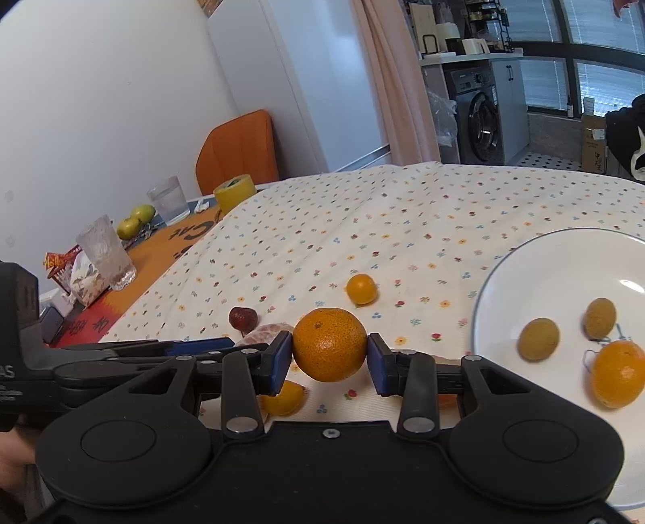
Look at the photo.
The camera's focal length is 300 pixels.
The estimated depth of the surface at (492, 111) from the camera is 153 cm.
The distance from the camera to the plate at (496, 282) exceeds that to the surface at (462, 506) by 14 cm.
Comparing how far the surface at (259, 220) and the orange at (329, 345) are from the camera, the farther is the surface at (259, 220).
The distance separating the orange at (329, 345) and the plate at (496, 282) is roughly 12 cm.
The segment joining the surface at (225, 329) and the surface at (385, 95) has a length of 109 cm.
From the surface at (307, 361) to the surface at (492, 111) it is 203 cm.
